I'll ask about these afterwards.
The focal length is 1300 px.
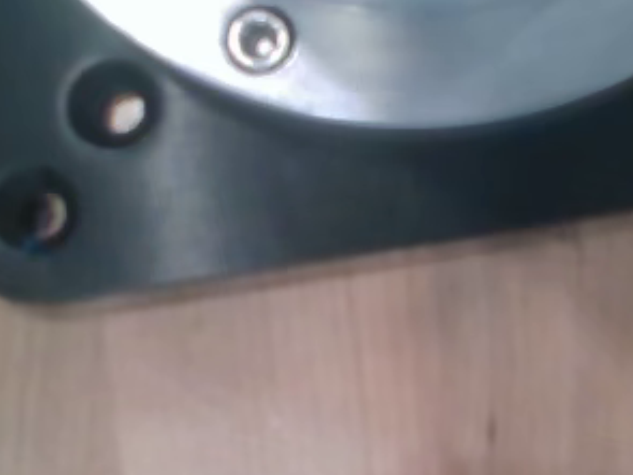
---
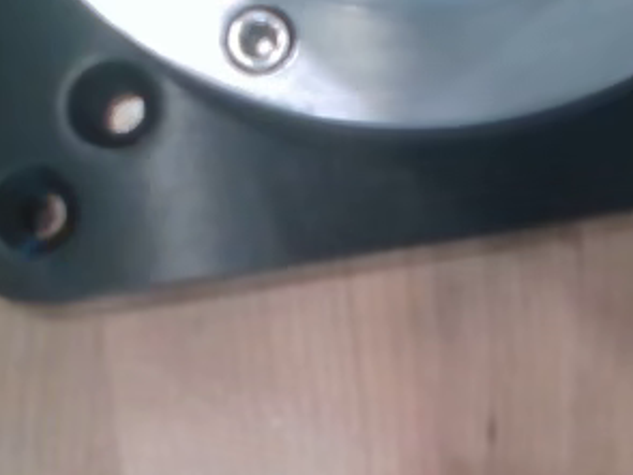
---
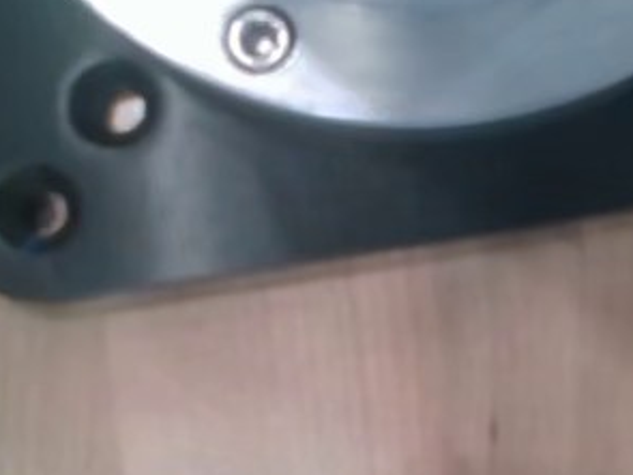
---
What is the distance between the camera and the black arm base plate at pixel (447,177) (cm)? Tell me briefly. About 15.7 cm.
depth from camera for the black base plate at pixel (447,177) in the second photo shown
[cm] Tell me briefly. 15.7 cm.
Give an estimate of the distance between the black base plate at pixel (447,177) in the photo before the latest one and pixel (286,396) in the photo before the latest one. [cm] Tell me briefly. roughly 3.8 cm
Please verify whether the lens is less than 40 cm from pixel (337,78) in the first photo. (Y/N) Y
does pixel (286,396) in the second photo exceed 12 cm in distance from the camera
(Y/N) Y
